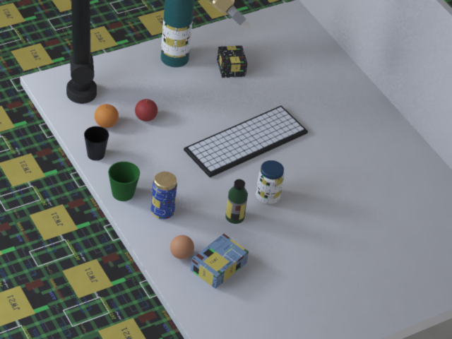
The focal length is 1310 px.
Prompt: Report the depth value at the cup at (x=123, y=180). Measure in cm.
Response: 364 centimeters from the camera.

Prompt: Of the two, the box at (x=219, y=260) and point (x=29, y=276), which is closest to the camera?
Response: the box at (x=219, y=260)

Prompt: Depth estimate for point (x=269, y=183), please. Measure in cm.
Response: About 359 centimeters from the camera.

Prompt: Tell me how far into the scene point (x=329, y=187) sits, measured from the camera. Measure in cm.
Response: Around 372 centimeters.

